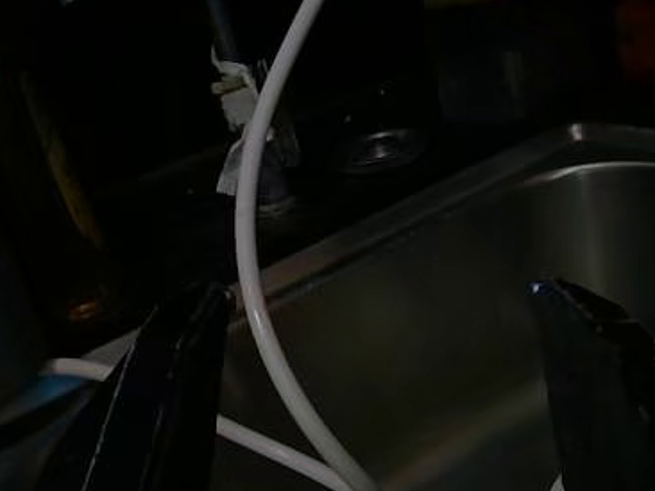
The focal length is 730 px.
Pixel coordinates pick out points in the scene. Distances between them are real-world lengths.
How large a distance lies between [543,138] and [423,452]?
0.838ft

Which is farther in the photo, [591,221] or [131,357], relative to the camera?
[591,221]

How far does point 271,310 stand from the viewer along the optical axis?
470 mm

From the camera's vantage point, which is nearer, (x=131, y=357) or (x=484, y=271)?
(x=131, y=357)

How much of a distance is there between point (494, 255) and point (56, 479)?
492mm

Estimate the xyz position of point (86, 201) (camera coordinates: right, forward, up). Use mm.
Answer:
(-149, 455, 28)

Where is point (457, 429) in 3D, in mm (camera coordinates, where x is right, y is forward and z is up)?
(94, 546, -133)

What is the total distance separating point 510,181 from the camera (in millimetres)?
545

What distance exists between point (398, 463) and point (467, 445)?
0.180ft

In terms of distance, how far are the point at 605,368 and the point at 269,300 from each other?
396 millimetres

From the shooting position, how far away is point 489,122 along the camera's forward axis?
0.60 metres

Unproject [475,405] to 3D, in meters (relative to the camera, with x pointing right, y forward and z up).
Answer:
(0.108, 0.553, -0.118)

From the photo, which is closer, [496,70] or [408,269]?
[408,269]

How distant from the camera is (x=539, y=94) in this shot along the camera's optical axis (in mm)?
593

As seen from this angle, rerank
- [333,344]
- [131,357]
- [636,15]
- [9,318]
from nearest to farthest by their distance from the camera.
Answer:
[131,357], [9,318], [333,344], [636,15]

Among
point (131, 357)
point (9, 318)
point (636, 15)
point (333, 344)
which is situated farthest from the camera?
point (636, 15)

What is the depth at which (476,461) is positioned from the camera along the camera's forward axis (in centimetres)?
53.7

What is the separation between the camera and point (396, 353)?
519 mm

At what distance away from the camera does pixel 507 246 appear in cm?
54.2

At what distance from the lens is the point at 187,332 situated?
8.8cm

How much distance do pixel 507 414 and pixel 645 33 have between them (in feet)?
1.01

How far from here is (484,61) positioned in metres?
0.57
